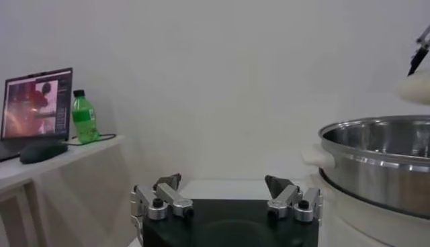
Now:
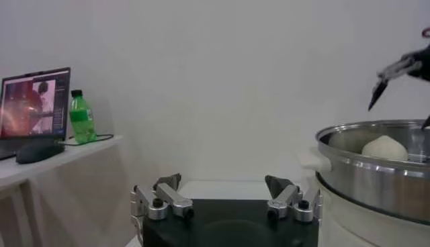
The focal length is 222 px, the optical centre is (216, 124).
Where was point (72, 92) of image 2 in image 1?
[75, 92]
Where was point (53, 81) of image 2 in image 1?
[55, 82]
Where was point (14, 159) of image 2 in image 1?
[18, 159]
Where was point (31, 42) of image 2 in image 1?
[34, 43]
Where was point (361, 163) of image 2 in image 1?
[365, 159]
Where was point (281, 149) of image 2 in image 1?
[283, 147]
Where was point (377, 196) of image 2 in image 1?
[381, 192]
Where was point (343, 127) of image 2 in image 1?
[346, 124]
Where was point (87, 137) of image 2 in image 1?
[89, 137]
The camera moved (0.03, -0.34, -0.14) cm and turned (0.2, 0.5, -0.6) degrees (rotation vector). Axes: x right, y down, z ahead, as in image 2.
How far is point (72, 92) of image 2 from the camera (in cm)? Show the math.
Same point in image 1: (75, 92)
Lens distortion: small
Without the rotation = (75, 92) rotated by (-0.2, -0.5, 0.6) degrees = (73, 91)
Shift in x = 73 - 72 = 1 px, too small to triangulate
Estimated depth ≈ 68.3 cm
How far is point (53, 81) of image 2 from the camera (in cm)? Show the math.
Same point in image 1: (55, 82)
Lens distortion: small
Without the rotation = (55, 82) rotated by (-0.2, -0.5, 0.6) degrees = (53, 81)
Shift in x = 53 - 53 = 0 px, too small to triangulate
Estimated depth ≈ 78.5 cm
